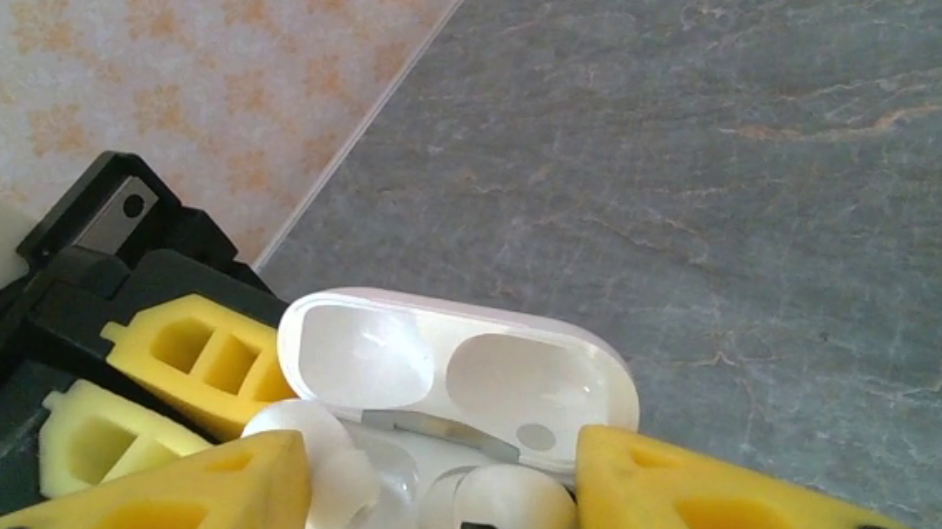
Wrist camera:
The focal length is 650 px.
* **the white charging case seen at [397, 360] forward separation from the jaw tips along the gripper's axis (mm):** 16
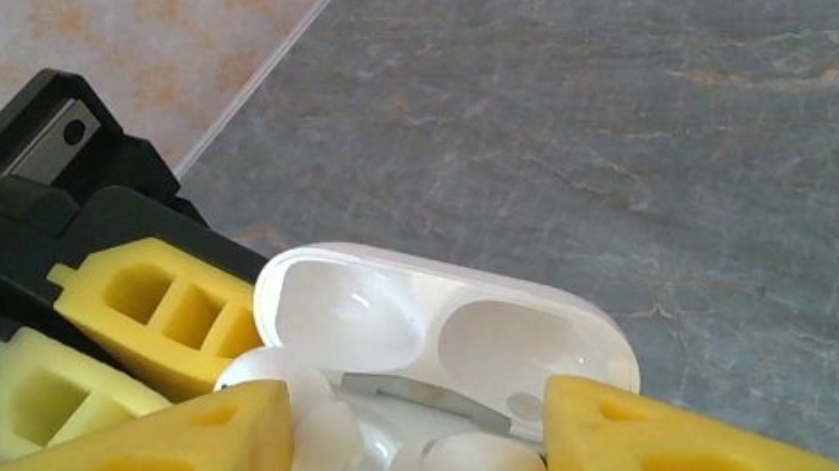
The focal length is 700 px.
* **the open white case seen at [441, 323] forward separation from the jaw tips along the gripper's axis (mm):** 14
